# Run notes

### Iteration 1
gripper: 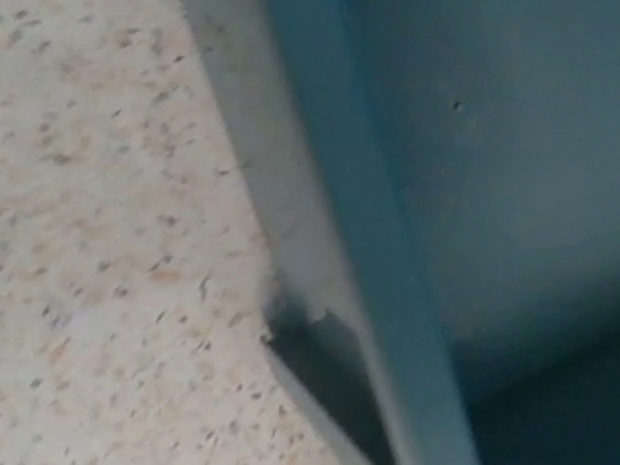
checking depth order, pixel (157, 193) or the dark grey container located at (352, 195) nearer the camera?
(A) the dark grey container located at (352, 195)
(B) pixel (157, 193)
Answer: (A) the dark grey container located at (352, 195)
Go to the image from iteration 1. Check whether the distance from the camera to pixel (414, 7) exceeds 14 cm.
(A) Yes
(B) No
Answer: (A) Yes

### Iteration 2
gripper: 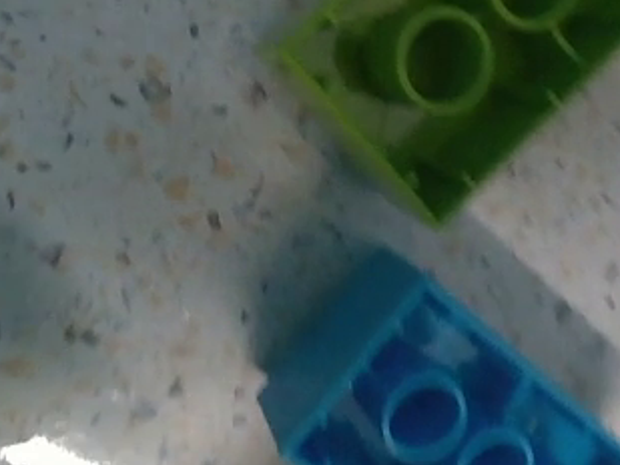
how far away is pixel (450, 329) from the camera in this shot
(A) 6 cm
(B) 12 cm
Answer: (B) 12 cm
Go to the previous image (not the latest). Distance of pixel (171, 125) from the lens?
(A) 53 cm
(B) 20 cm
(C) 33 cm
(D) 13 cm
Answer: (B) 20 cm

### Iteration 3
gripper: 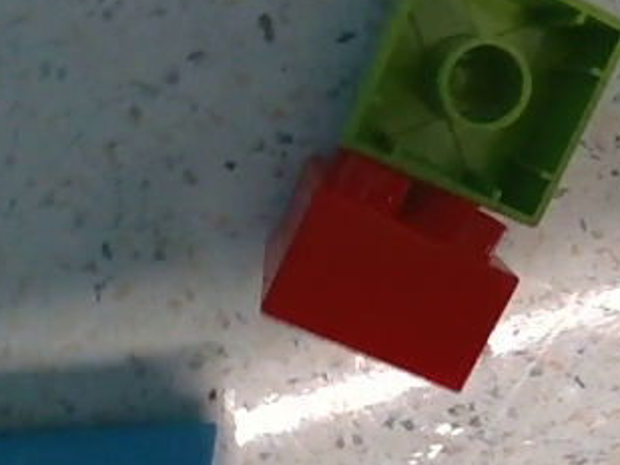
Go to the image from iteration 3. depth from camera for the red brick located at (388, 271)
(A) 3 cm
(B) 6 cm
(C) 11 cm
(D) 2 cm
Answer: (C) 11 cm
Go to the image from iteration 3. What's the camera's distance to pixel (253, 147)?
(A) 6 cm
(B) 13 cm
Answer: (B) 13 cm
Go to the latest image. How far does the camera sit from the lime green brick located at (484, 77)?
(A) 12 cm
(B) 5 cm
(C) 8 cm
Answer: (A) 12 cm
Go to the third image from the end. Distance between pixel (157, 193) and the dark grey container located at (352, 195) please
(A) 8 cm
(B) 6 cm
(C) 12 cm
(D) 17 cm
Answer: (C) 12 cm
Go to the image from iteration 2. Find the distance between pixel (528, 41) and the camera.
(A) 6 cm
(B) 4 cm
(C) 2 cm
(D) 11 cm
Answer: (D) 11 cm
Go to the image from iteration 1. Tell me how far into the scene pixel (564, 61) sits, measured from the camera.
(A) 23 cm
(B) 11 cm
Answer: (A) 23 cm
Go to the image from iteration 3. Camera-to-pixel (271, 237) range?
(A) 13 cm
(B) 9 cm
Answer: (A) 13 cm
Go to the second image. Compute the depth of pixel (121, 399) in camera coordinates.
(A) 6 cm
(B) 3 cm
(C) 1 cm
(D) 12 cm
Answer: (D) 12 cm
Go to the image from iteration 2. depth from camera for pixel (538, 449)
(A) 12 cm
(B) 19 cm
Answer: (A) 12 cm
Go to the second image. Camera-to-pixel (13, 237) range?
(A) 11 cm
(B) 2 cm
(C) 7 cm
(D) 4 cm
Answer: (A) 11 cm
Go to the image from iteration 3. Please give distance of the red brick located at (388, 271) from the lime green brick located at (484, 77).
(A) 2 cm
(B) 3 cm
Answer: (B) 3 cm
